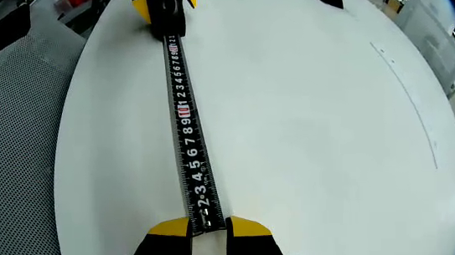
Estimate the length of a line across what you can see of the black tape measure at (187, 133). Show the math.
True size: about 2.4 cm
Edges: (174, 137), (201, 130)
Size in the image = sqrt((201 - 174)^2 + (137 - 130)^2) = 28 px
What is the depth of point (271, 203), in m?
0.128
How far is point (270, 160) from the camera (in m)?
0.143
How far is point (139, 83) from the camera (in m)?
0.192
